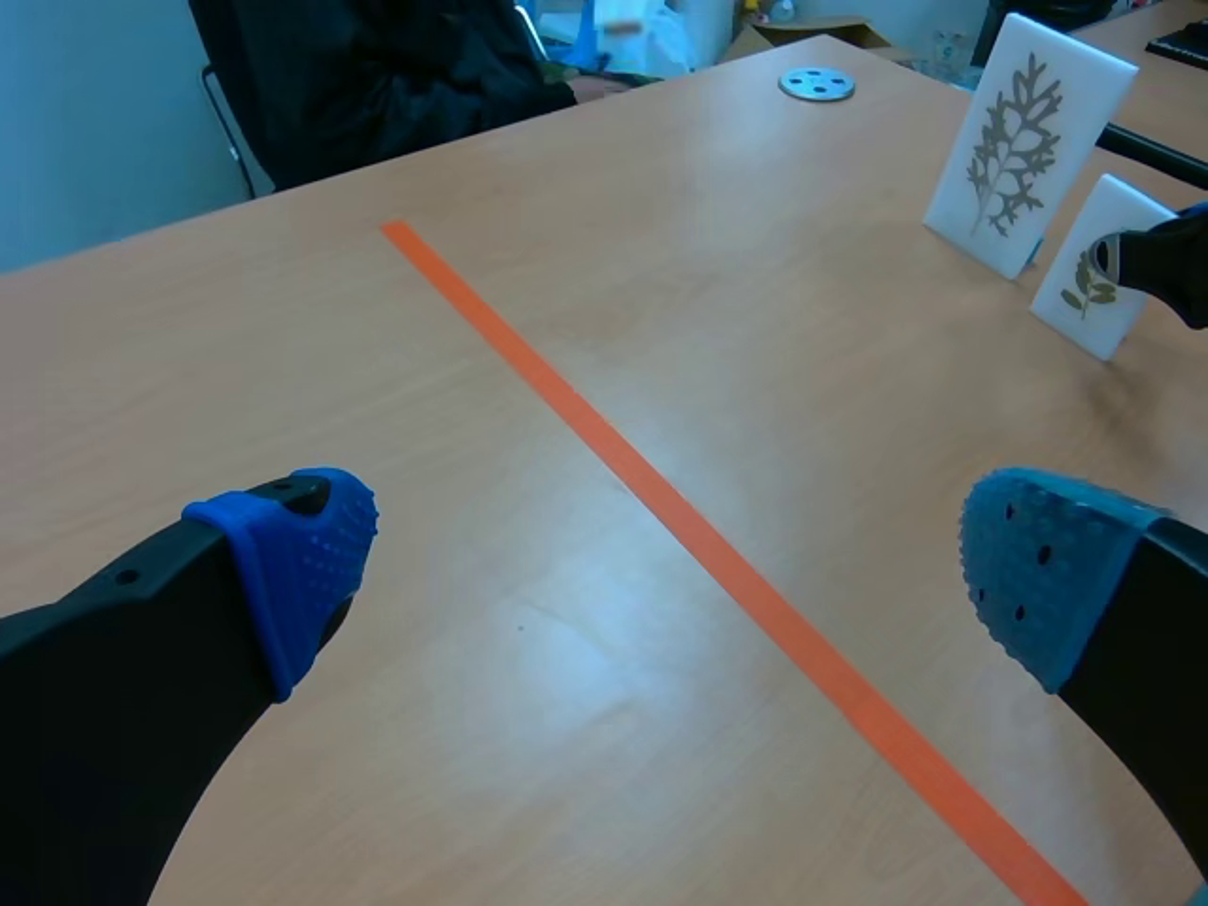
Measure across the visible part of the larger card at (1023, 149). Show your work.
Physical size ≈ 8.5 cm
Edge pixels: (964, 123), (1079, 175)
Apparent size = √((1079 − 964)² + (175 − 123)²) = 126 px
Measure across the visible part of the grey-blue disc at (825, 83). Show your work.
Physical size ≈ 6.9 cm
Edge pixels: (778, 83), (854, 83)
Apparent size = 854 − 778 = 76 px
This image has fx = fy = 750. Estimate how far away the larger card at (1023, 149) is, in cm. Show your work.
Distance = focal length × physical size ÷ apparent size = 750 × 8.5 ÷ 126 = 50.6 cm
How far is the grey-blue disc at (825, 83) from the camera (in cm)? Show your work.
Distance = focal length × physical size ÷ apparent size = 750 × 6.9 ÷ 76 = 68.1 cm
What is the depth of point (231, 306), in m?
0.476
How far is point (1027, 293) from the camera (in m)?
0.491
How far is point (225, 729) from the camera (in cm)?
8.4
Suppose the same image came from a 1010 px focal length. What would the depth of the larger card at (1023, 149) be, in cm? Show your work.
Distance = focal length × physical size ÷ apparent size = 1010 × 8.5 ÷ 126 = 68.1 cm
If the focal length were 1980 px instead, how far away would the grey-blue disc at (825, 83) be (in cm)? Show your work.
Distance = focal length × physical size ÷ apparent size = 1980 × 6.9 ÷ 76 = 179.8 cm
